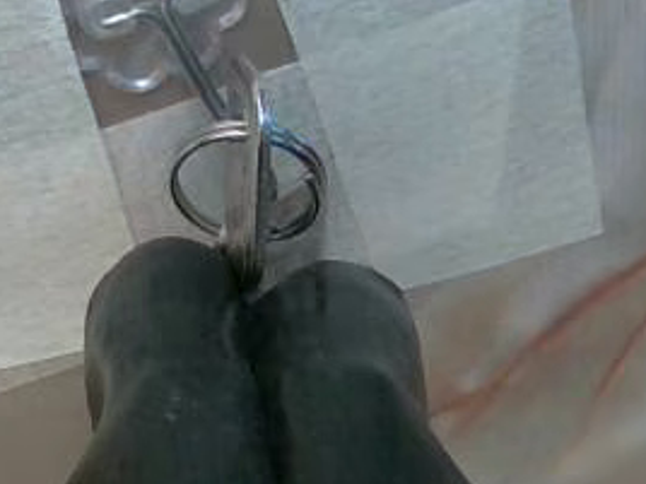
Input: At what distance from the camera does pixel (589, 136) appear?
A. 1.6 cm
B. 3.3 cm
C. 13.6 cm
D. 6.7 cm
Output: C
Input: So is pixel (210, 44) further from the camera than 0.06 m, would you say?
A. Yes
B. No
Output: A
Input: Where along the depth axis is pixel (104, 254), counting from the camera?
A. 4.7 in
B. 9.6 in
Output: A
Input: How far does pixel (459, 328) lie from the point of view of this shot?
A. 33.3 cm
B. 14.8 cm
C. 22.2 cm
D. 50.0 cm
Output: B
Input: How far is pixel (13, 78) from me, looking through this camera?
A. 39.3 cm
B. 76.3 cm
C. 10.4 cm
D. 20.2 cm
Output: C
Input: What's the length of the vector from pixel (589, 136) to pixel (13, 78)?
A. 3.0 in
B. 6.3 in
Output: A
